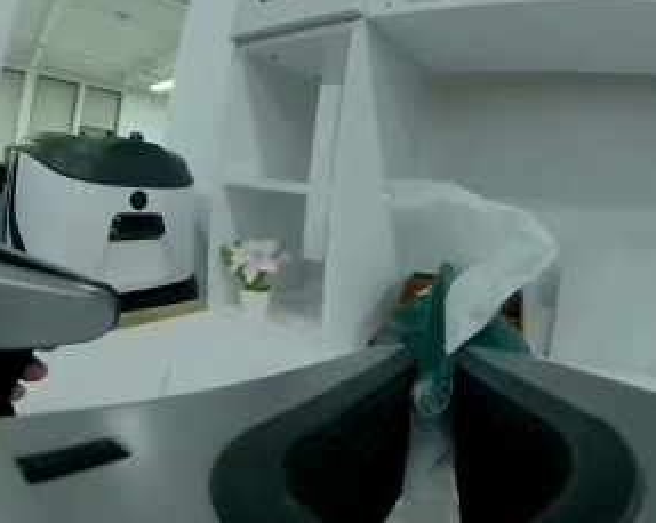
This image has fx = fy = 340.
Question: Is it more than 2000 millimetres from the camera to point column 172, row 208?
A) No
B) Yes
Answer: A

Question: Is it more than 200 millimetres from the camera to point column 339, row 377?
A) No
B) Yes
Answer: A

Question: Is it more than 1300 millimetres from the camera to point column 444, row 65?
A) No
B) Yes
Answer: A

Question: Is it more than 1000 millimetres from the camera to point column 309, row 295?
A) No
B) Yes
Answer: A

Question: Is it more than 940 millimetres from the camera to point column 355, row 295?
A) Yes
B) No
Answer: B

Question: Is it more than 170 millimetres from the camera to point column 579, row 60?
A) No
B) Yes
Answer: B

